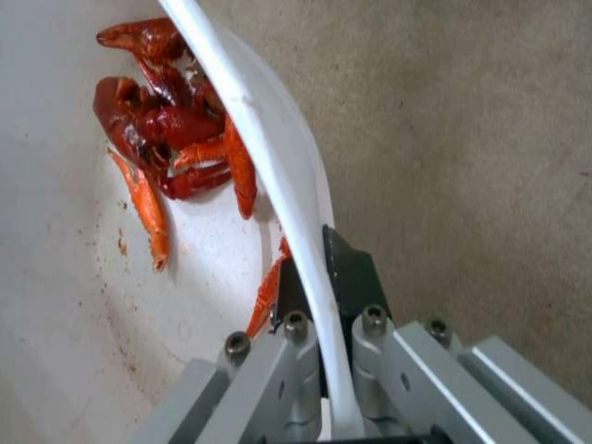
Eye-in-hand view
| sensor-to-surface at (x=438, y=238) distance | 650 millimeters. |
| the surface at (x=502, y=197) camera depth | 585 millimeters. |
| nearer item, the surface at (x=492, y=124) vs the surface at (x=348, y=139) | The surface at (x=492, y=124). |
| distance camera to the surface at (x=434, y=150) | 630 millimeters. |
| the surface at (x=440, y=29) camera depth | 597 millimeters. |
